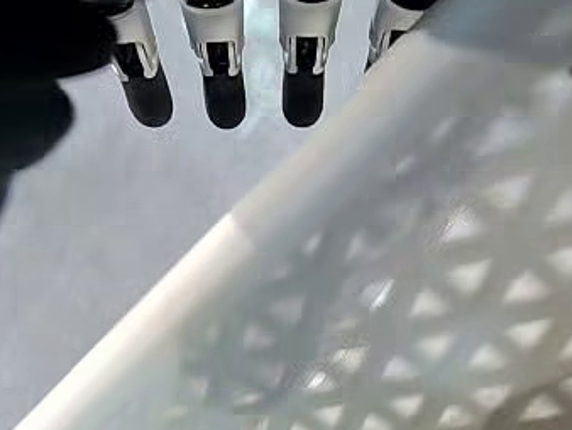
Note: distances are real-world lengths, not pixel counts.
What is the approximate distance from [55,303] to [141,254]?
83 millimetres

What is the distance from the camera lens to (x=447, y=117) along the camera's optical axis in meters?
0.084

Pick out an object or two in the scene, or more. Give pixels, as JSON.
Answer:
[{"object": "basket wall", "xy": [508, 302]}]

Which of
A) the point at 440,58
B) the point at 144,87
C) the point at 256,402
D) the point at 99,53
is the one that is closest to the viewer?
the point at 99,53

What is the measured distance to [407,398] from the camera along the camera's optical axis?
0.099m

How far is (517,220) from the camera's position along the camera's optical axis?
0.278 feet

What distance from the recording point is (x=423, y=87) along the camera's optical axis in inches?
3.32

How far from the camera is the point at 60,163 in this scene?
0.435 meters

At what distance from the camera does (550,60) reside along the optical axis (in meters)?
0.079

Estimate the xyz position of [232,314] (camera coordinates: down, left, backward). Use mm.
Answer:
(20, 11, -108)

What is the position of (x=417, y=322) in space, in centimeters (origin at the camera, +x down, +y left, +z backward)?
(1.9, -2.3, -9.5)

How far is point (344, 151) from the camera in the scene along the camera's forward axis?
91mm

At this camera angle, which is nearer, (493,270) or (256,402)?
(493,270)

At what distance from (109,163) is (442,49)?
15.75 inches

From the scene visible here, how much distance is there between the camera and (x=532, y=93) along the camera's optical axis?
81 millimetres

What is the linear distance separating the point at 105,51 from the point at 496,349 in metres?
0.077

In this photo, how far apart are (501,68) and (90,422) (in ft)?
0.369

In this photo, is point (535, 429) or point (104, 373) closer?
point (535, 429)
